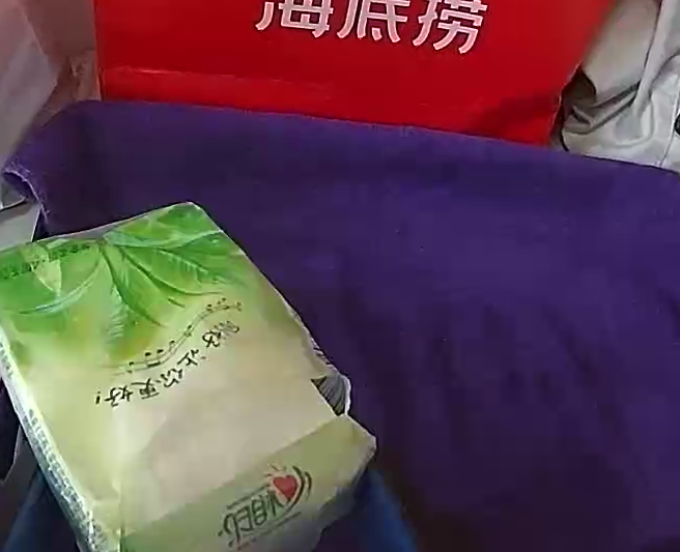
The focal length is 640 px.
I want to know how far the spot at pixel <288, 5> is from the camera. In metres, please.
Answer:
Approximately 0.237 metres.
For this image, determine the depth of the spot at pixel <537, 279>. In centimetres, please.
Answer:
Approximately 29.4 centimetres.
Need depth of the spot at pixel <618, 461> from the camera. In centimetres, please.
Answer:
Approximately 24.2 centimetres.
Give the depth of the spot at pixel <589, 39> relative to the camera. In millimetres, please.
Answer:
Approximately 272 millimetres.
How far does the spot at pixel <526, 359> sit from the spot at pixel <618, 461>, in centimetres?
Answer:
Approximately 6.0 centimetres.
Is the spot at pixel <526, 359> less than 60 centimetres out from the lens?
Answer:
Yes.
